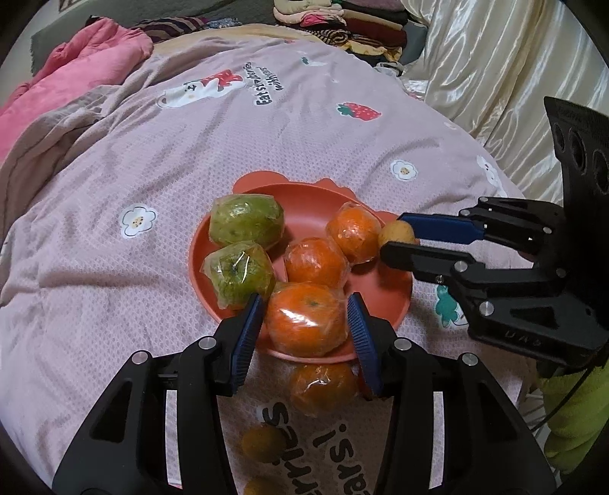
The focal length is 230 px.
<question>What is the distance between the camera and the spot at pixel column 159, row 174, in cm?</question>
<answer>18.0 cm.</answer>
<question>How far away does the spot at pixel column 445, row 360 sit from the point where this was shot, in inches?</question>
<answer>2.7 in.</answer>
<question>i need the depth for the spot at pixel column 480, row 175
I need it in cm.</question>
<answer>27.3 cm.</answer>
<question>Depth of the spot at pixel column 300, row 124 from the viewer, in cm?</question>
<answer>26.0 cm.</answer>
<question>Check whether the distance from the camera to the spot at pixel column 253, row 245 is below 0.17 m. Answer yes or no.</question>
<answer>Yes.</answer>
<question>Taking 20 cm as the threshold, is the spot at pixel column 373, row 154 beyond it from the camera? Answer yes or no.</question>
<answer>Yes.</answer>
